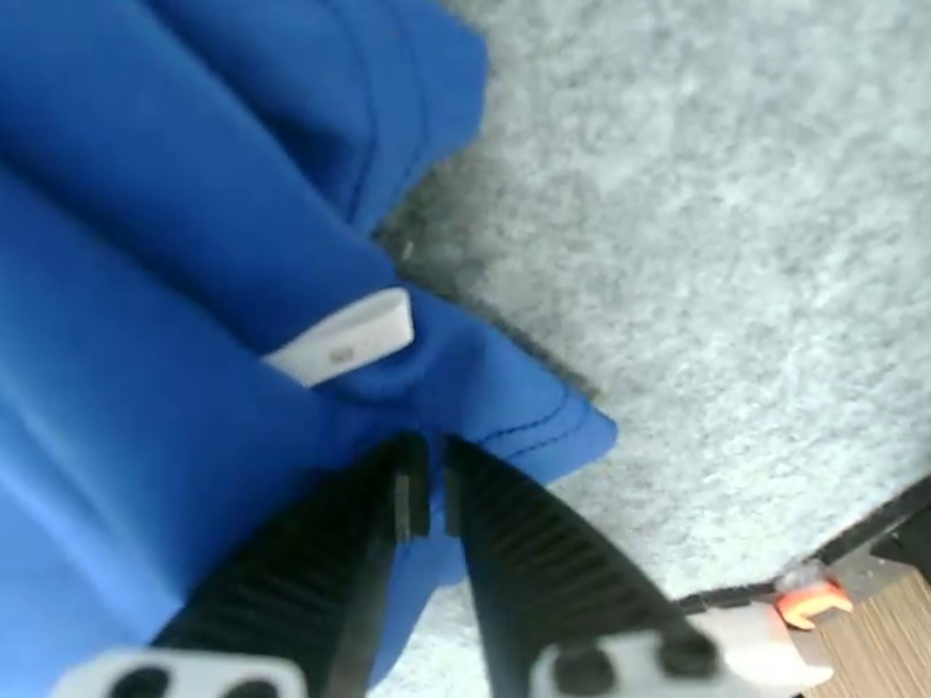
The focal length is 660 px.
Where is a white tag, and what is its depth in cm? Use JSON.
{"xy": [373, 327], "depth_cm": 9.6}
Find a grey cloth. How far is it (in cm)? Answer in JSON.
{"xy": [687, 207], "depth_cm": 10.2}
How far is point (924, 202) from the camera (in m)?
0.109
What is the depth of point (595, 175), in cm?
9.6
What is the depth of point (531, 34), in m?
0.082
